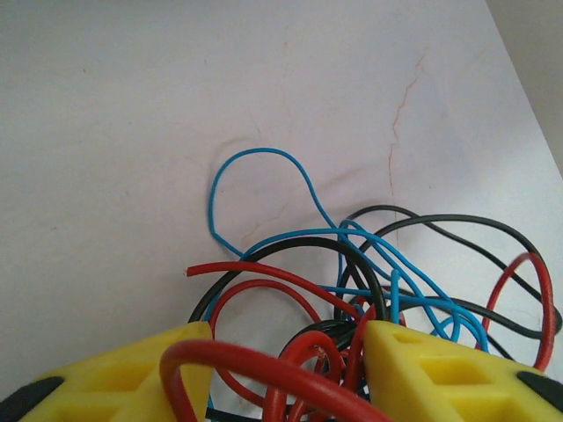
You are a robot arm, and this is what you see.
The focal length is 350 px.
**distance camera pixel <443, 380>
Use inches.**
2.8

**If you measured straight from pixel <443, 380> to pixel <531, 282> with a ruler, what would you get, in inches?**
11.4

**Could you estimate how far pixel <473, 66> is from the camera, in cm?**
33.1

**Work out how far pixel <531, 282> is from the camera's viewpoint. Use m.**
0.295

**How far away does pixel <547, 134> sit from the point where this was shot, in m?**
0.446

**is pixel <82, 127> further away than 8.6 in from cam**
no

